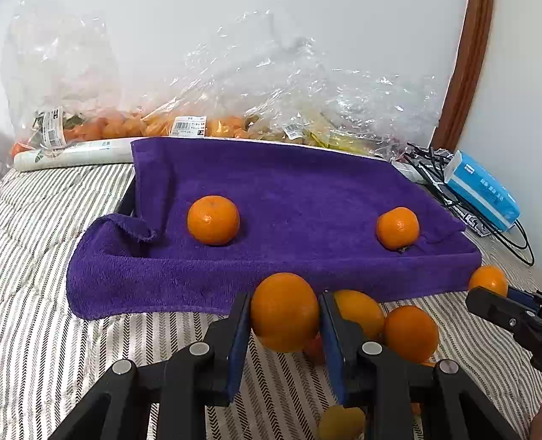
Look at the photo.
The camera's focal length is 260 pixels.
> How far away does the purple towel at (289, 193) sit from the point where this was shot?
about 29.0 centimetres
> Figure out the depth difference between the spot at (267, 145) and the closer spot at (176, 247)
about 12.4 centimetres
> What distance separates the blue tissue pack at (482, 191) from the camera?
about 33.3 centimetres
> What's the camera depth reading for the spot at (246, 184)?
about 28.9 centimetres
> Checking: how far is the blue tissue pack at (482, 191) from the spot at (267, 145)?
about 36.4 centimetres
